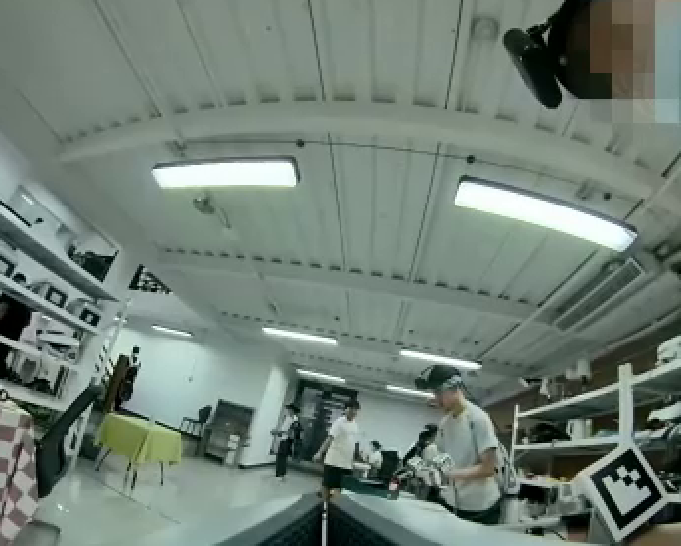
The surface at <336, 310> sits 4.56 meters from the camera.
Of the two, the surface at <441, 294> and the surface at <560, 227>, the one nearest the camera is the surface at <560, 227>.
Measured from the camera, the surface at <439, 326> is 4.21 meters away.
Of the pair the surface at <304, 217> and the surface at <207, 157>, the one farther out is the surface at <304, 217>.
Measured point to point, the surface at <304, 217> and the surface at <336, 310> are 1.93 meters apart.
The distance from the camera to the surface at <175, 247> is 3.96 meters.
